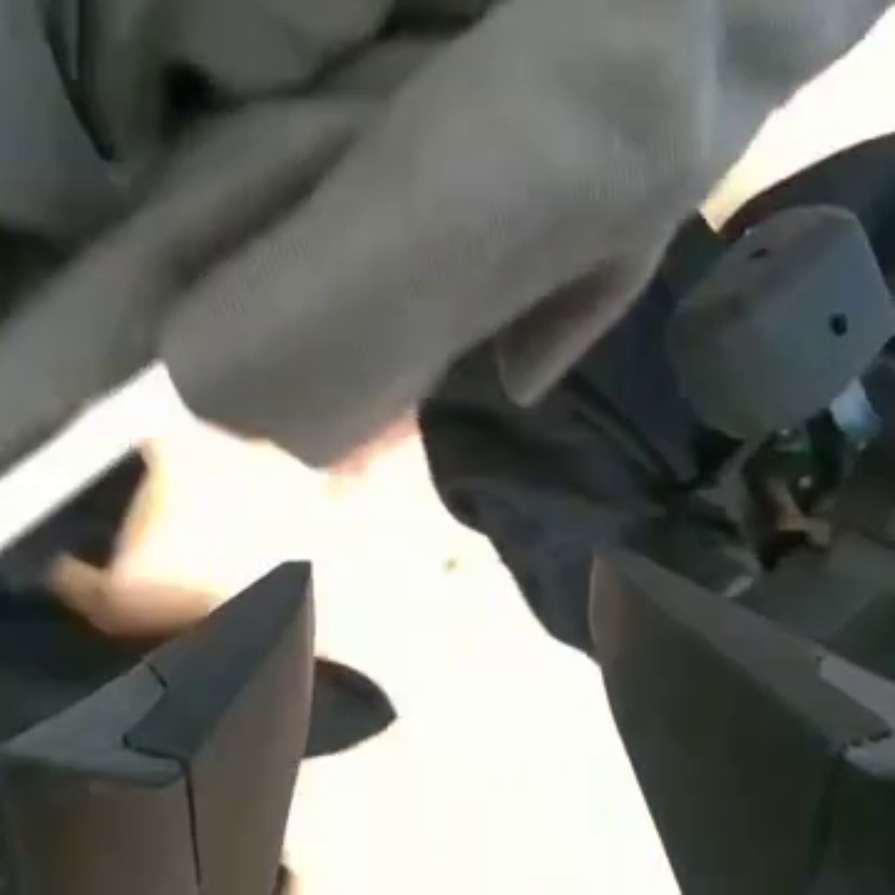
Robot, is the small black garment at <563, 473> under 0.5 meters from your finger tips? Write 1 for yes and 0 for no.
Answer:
1
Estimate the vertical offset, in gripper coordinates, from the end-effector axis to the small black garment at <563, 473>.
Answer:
0.050 meters down
